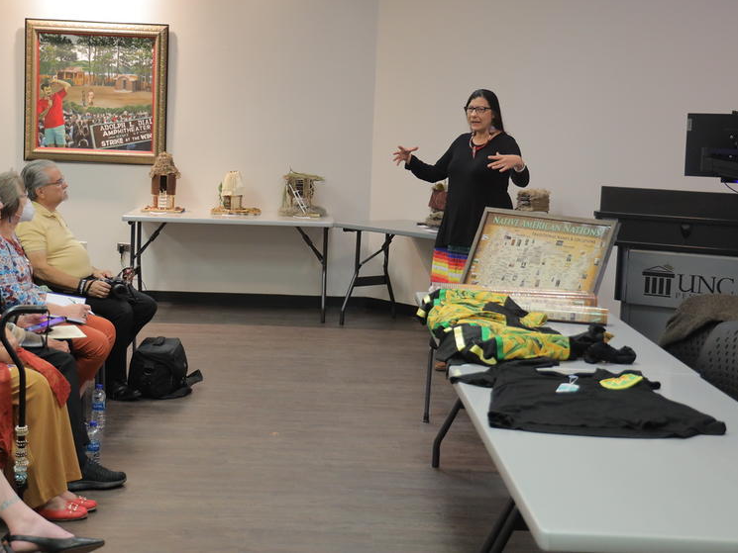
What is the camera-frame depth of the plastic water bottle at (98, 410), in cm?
441.8
